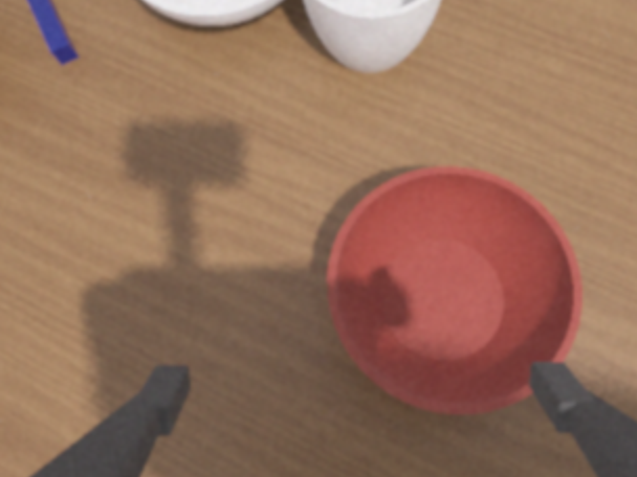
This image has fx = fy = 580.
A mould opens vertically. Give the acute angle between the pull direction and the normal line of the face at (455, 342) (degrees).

Roughly 0°

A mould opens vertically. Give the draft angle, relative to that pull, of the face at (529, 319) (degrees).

Roughly 39°

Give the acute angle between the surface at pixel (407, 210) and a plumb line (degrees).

Roughly 33°

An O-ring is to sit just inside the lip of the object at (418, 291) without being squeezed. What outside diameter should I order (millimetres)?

Roughly 101 mm

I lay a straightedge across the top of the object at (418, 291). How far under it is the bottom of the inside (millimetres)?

Roughly 36 mm

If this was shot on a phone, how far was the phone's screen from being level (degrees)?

Roughly 17°

